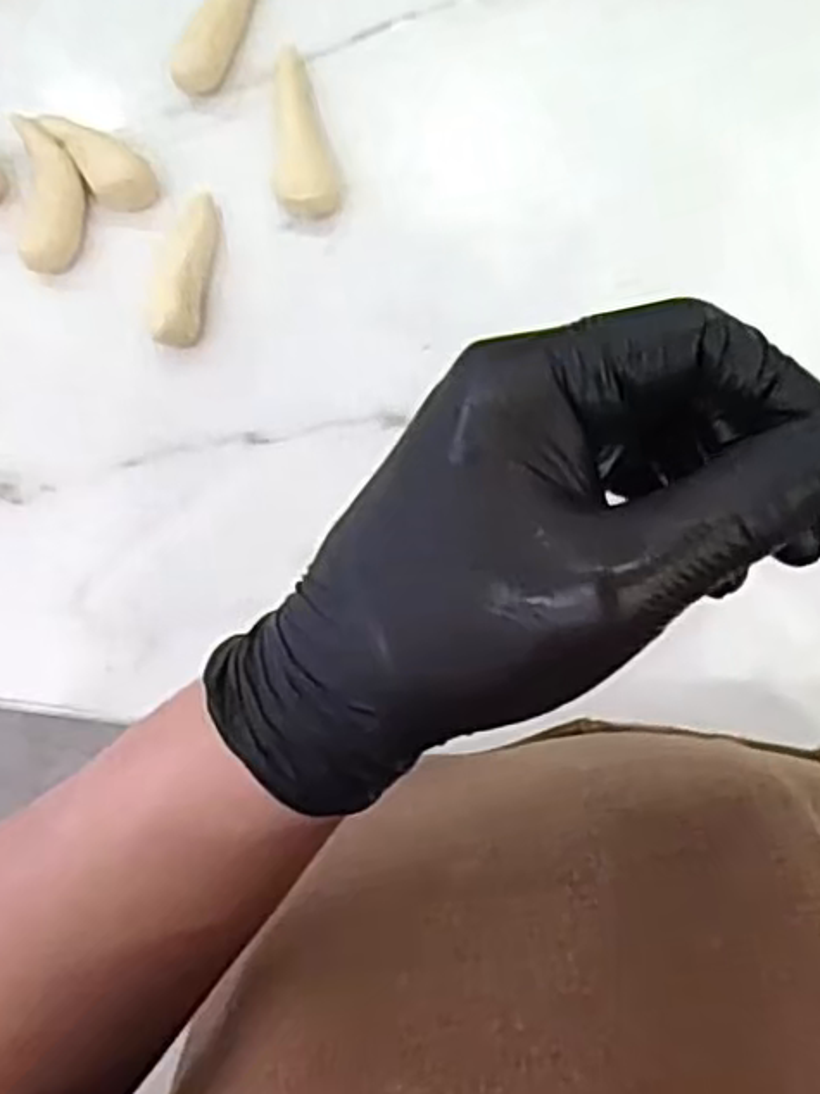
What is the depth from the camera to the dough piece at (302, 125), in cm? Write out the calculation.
Edges: (297, 52), (296, 218)
Real span parallel to the image plane ≈ 8.6 cm
Span in the image = √((297 - 296)² + (218 - 52)²) = 166 px
Focal length ≈ 1080 px
Depth = focal length · real span / span in the image = 1080 · 8.6 / 166 = 56.0 cm
